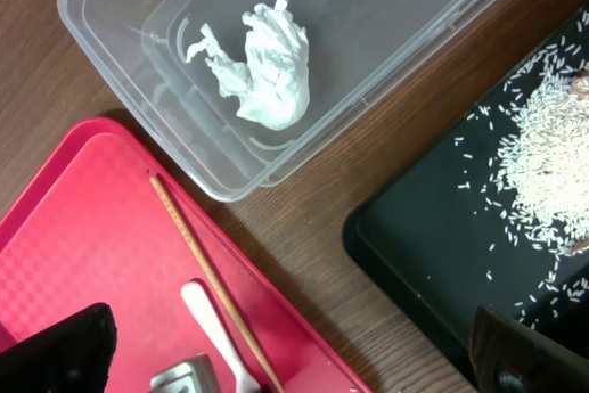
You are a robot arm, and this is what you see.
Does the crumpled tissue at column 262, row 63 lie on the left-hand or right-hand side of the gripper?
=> Left.
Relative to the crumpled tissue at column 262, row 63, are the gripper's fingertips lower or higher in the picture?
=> Lower.
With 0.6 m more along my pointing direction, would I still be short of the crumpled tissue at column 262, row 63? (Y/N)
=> N
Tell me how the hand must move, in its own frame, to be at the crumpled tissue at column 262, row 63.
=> 0.024 m to the left; 0.040 m up; 0.225 m forward.
